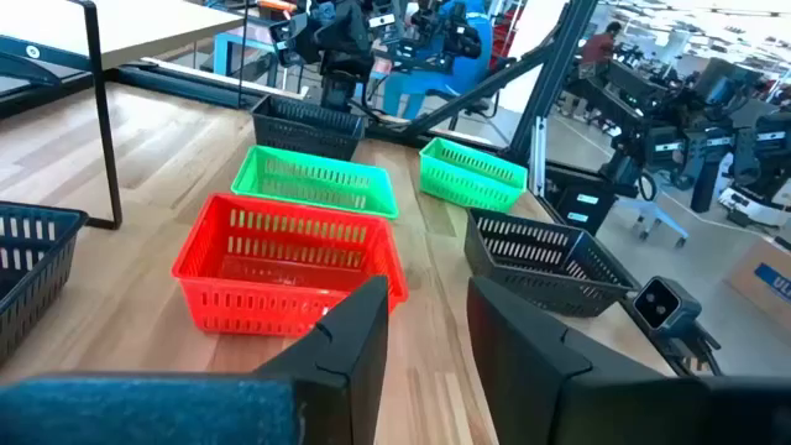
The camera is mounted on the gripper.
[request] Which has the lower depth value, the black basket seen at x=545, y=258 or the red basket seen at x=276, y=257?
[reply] The red basket.
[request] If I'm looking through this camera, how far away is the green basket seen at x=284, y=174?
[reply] About 0.480 m.
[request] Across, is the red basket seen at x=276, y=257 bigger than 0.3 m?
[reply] No.
